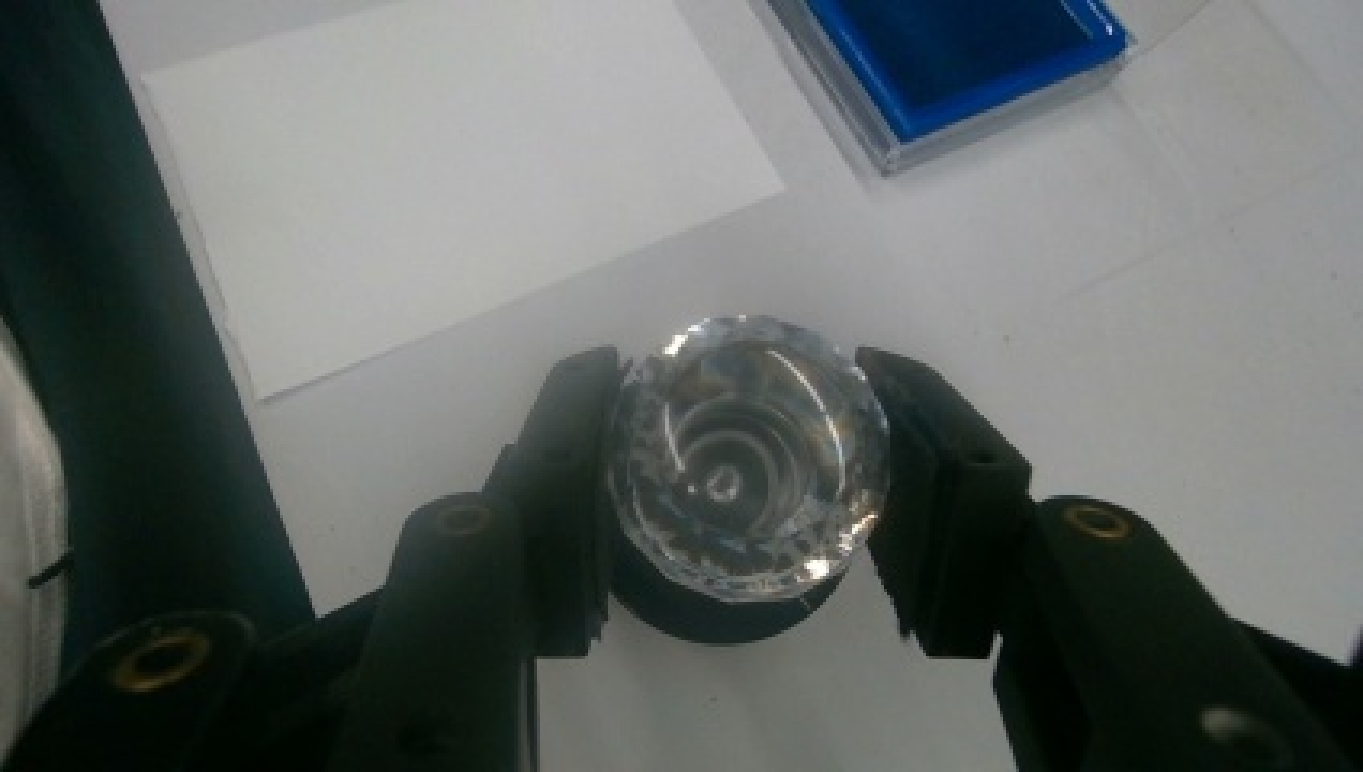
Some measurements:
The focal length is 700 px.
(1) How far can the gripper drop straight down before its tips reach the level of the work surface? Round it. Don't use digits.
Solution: Six centimetres
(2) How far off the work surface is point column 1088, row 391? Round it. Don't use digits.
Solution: Zero centimetres
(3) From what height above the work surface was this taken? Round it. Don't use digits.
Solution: Seventeen centimetres
